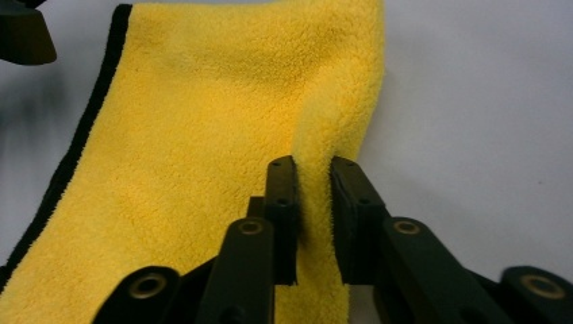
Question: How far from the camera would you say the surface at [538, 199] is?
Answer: Approx. 3.8 in

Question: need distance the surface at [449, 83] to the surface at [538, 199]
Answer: Approx. 2.2 in

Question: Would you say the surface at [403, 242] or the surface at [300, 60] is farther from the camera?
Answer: The surface at [300, 60]

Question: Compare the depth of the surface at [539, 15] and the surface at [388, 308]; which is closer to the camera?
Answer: The surface at [388, 308]

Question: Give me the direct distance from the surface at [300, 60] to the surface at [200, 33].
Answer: Approx. 2.3 in

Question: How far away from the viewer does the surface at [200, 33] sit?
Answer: Approx. 5.4 in

